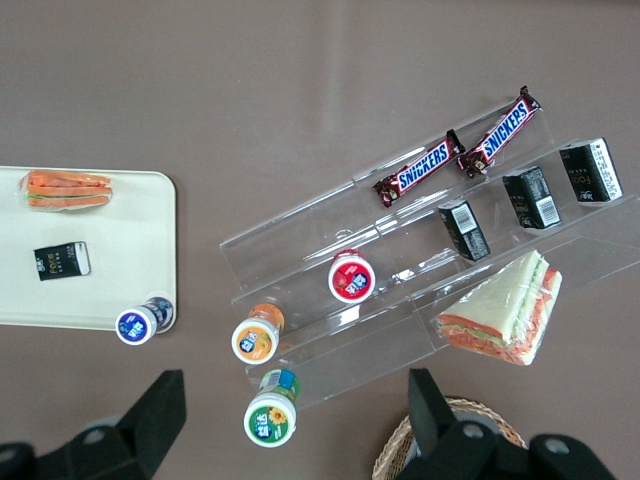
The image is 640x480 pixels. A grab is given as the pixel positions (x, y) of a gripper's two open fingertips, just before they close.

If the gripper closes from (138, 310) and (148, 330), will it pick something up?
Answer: No

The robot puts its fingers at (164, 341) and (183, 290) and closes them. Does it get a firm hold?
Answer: No

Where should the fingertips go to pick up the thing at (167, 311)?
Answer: [[130, 300], [157, 340]]

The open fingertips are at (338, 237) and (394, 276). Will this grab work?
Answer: No

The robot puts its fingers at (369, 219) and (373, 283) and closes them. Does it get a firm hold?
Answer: No

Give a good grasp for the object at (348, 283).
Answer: [[322, 277], [380, 271]]

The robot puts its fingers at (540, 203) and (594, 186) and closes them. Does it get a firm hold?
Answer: No

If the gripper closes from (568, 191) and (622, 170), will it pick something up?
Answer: Yes

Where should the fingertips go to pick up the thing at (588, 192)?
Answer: [[571, 188], [616, 161]]

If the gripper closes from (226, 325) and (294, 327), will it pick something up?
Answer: Yes

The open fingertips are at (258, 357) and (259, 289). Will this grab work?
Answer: No

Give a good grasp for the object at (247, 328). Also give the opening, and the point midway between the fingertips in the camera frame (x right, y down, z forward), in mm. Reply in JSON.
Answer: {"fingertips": [[226, 328], [294, 331]], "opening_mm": 88, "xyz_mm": [-82, 115, 492]}

